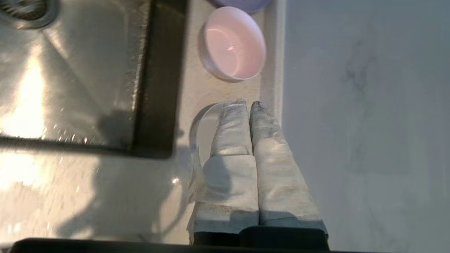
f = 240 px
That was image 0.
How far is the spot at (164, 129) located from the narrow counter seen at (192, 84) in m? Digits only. 0.089
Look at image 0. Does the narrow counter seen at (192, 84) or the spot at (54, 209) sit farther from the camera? narrow counter seen at (192, 84)
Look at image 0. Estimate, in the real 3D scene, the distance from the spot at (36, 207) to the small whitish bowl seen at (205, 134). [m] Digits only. 0.237
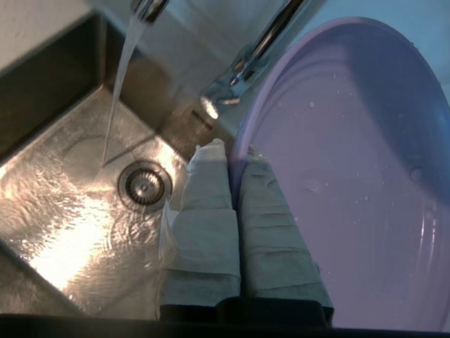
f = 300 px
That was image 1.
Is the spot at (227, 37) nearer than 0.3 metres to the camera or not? no
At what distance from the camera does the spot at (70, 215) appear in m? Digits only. 0.593
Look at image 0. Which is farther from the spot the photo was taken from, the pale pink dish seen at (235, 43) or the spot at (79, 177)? pale pink dish seen at (235, 43)
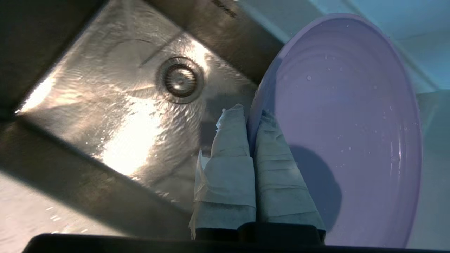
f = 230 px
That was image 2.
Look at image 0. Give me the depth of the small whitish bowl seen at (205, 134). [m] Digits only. 0.403
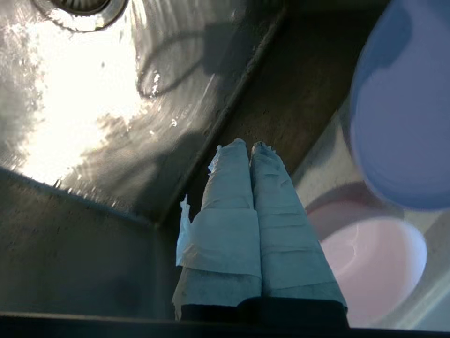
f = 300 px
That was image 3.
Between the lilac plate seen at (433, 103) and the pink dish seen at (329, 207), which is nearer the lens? lilac plate
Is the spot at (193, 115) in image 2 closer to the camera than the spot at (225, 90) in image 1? no
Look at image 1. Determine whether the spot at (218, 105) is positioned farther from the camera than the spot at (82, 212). no
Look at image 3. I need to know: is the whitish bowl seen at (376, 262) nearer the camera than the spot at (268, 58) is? yes
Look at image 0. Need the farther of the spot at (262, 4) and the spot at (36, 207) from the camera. spot at (262, 4)
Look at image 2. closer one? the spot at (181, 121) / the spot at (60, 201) spot at (60, 201)
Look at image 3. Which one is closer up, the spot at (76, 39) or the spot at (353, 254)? spot at (353, 254)
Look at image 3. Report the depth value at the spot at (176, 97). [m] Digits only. 0.427
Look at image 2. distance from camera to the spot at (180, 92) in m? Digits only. 0.577
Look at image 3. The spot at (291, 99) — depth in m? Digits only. 0.310
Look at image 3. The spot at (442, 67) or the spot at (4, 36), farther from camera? spot at (4, 36)
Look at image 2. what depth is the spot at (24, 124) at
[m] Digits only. 0.471
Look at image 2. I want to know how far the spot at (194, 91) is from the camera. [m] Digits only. 0.585
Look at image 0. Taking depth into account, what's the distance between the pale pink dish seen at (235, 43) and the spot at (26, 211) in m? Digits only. 0.385
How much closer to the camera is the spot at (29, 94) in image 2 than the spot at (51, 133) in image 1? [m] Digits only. 0.144
